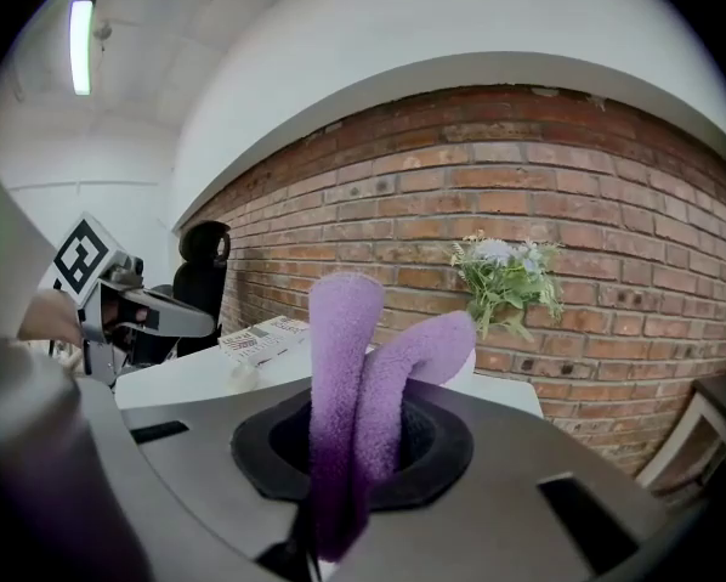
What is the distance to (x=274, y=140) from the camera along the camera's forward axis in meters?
0.481

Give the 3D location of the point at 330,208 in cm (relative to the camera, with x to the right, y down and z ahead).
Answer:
(-9.9, -25.5, 52.9)

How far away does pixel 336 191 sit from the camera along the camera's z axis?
1.671 ft

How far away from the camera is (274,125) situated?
1.353 ft

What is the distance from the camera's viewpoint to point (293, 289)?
0.672m

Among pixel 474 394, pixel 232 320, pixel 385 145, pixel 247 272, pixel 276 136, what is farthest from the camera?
pixel 232 320

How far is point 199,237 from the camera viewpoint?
0.533 m

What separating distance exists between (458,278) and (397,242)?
0.557 feet

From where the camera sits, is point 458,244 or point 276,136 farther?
point 276,136

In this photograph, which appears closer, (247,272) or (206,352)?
(206,352)

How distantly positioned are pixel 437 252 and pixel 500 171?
0.764 feet

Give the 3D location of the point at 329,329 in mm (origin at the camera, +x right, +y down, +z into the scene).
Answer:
(-15, 18, 83)

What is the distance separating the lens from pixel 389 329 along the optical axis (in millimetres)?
495

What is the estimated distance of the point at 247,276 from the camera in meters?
0.852

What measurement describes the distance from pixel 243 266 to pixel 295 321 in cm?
52.4

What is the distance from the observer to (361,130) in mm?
432

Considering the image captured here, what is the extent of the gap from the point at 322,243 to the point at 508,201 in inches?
20.16

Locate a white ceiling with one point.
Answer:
(366, 46)
